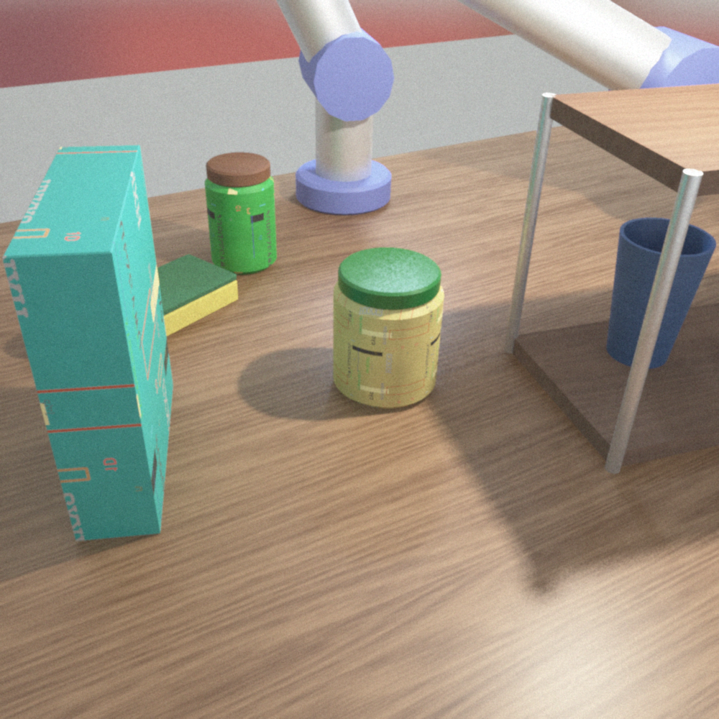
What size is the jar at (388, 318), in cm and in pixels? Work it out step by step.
Actual size ≈ 12.9 cm
Endpoints: (387, 408), (389, 247)
Apparent size = √((389 − 387)² + (408 − 247)²) = 161 px
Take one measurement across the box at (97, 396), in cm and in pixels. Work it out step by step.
Actual size ≈ 26.1 cm
Endpoints: (63, 146), (117, 537)
Apparent size = √((117 − 63)² + (537 − 146)²) = 395 px
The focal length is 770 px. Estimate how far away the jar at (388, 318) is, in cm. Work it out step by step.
Depth = focal length × actual size ÷ apparent size = 770 × 12.9 ÷ 161 = 61.7 cm
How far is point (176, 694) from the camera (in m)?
0.413
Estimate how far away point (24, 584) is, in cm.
47.1
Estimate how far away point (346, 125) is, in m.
0.905
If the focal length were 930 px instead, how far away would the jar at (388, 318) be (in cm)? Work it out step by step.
Depth = focal length × actual size ÷ apparent size = 930 × 12.9 ÷ 161 = 74.5 cm
